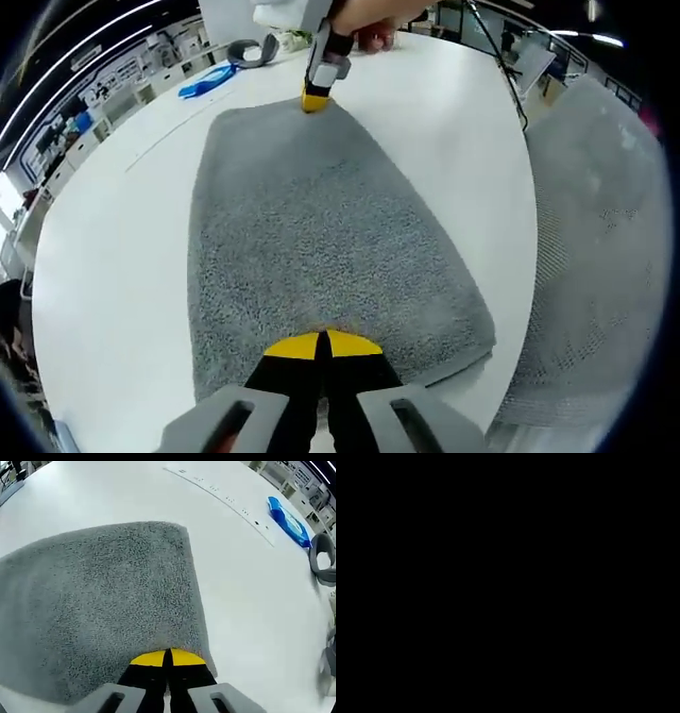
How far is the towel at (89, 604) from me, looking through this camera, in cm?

10.9

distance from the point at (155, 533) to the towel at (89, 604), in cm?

10.0

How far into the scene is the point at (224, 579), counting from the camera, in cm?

16.2

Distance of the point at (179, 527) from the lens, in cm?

15.6

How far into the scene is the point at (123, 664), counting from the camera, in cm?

9.9

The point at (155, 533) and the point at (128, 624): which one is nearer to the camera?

point at (128, 624)

